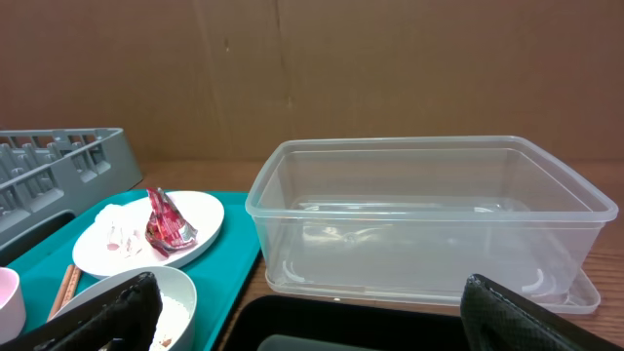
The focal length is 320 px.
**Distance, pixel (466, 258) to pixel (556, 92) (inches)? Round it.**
16

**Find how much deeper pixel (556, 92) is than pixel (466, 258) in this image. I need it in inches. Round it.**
9

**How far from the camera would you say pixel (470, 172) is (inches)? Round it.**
17

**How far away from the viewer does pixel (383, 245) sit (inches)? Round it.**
11

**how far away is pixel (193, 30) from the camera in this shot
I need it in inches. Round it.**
22

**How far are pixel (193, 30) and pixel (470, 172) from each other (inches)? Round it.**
20

